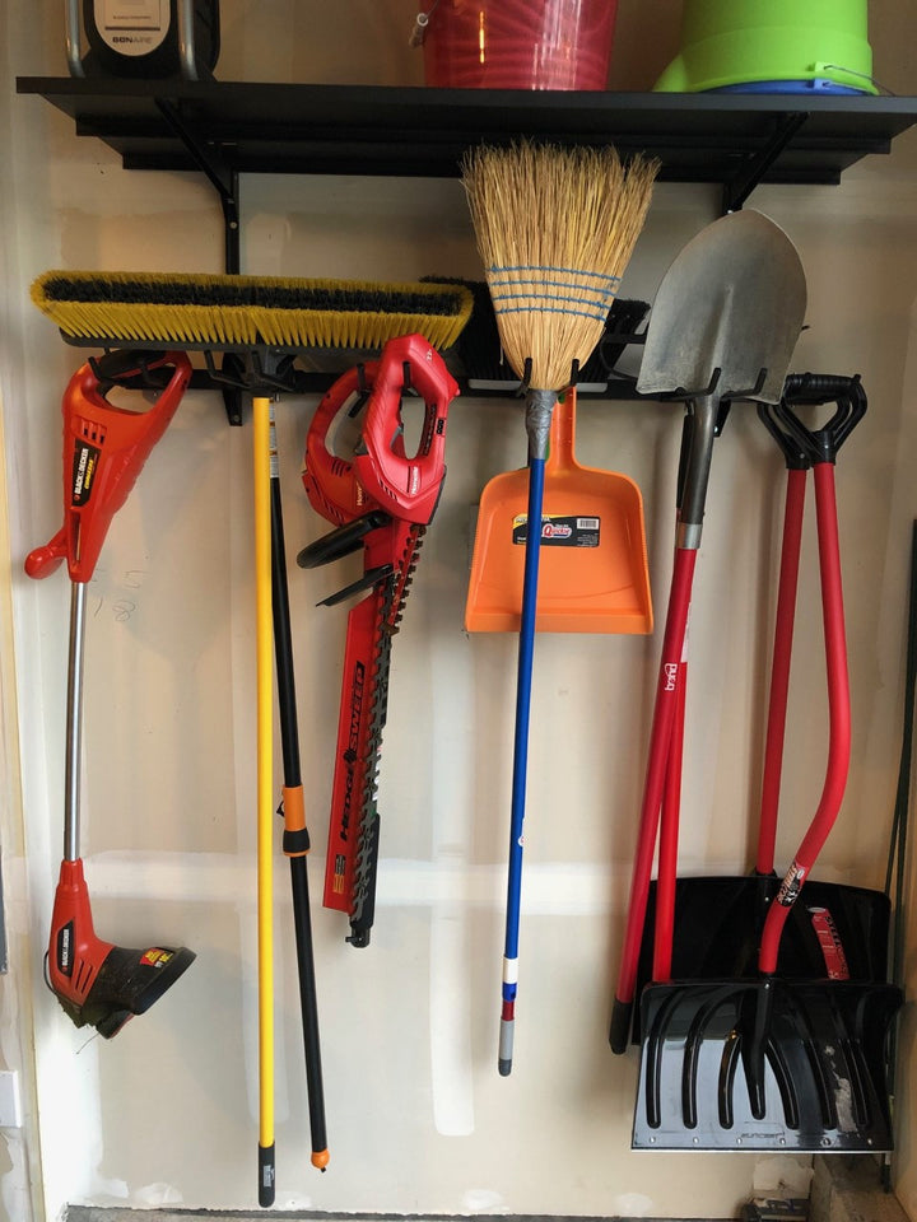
Please determine how far apart the orange dustpan at pixel x=569, y=547 and the yellow extension pole at pixel x=265, y=822 are. In meters, please.
0.62m
is the orange dustpan at pixel x=569, y=547 thinner than 0.5m across
yes
The yellow extension pole at pixel x=265, y=822 is bigger or the orange dustpan at pixel x=569, y=547 is bigger?
the yellow extension pole
